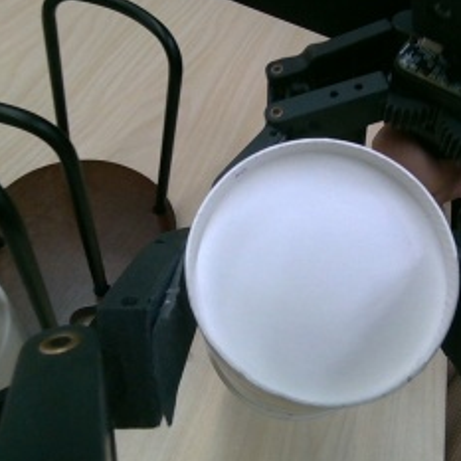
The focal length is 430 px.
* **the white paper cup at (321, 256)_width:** 0.05 m.
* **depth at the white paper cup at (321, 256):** 0.08 m.
